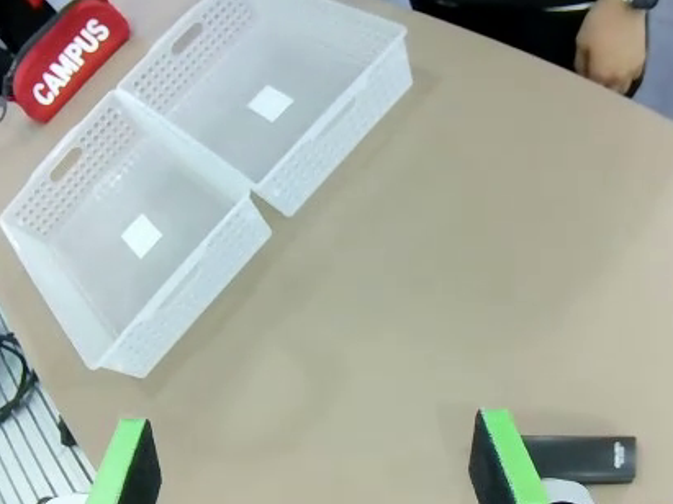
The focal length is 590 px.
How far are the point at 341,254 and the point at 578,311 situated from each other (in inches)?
8.44

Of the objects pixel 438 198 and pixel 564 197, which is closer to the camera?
pixel 564 197

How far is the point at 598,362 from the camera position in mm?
415

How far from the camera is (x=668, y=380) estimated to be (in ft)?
1.27

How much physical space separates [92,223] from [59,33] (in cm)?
34.0

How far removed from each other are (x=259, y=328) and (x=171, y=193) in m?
0.21

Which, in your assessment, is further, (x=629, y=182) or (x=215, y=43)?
(x=215, y=43)

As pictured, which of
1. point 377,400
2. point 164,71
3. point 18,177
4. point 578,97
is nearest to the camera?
point 377,400

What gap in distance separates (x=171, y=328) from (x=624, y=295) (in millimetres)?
396

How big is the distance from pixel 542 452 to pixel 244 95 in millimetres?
507

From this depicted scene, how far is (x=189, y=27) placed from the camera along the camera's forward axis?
2.237ft

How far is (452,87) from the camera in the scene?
579 millimetres

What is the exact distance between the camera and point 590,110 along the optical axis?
1.678ft

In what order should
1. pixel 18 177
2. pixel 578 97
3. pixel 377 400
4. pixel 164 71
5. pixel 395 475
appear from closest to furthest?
pixel 395 475
pixel 377 400
pixel 578 97
pixel 164 71
pixel 18 177

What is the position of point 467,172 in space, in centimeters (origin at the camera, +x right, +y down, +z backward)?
(11.9, -7.2, -52.9)

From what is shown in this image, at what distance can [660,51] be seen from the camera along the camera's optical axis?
5.100ft

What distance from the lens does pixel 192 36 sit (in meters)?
0.73

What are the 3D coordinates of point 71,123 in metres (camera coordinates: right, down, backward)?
(-0.386, -0.190, -0.798)

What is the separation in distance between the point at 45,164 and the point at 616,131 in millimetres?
619

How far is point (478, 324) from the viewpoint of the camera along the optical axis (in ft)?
1.52

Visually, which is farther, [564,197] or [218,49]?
[218,49]

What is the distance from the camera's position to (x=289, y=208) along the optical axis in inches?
22.31

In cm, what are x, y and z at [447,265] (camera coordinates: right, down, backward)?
(9.4, 1.2, -49.6)
